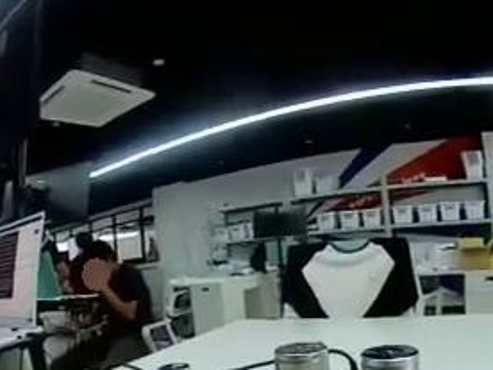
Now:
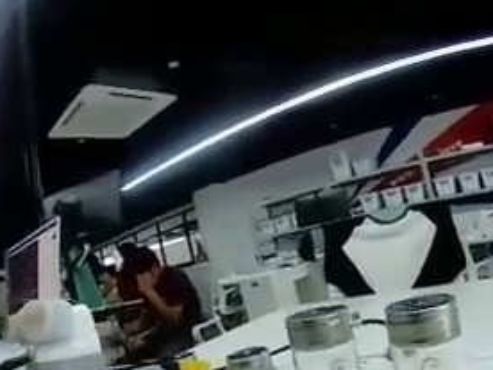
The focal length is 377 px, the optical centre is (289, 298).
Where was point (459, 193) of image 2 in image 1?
[416, 223]
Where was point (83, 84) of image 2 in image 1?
[67, 69]
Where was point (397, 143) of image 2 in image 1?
[362, 167]
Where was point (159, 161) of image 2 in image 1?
[128, 155]
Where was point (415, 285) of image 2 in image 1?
[367, 314]
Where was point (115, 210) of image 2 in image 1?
[82, 201]
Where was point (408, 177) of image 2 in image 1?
[367, 201]
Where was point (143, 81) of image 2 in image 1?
[126, 73]
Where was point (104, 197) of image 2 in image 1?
[73, 186]
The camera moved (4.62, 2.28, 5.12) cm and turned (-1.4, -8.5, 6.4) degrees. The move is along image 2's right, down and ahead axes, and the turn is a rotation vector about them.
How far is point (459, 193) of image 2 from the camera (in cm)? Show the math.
Same point in image 1: (416, 223)
Lens distortion: too large to triangulate
Depth by eye ≈ 432.9 cm
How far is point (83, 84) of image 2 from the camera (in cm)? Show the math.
Same point in image 1: (67, 69)
Lens distortion: too large to triangulate
Depth by eye ≈ 215.4 cm
